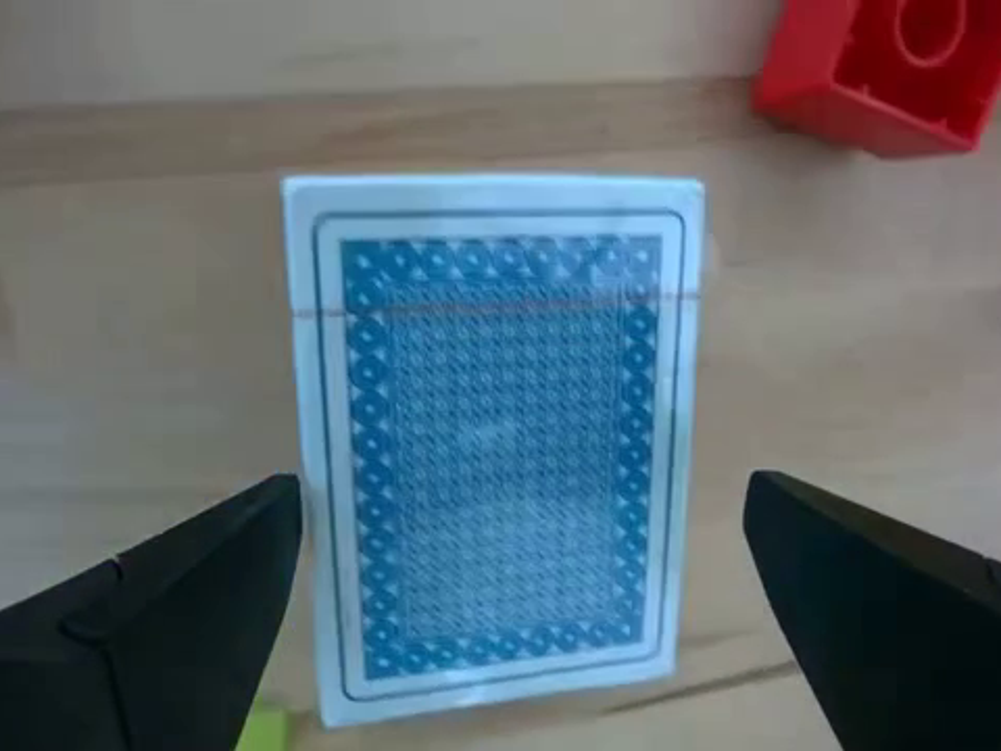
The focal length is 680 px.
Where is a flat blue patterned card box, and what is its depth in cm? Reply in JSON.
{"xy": [495, 426], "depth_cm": 11.0}
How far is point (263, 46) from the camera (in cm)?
10.7
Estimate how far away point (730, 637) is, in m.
0.152
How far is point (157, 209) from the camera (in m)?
0.109
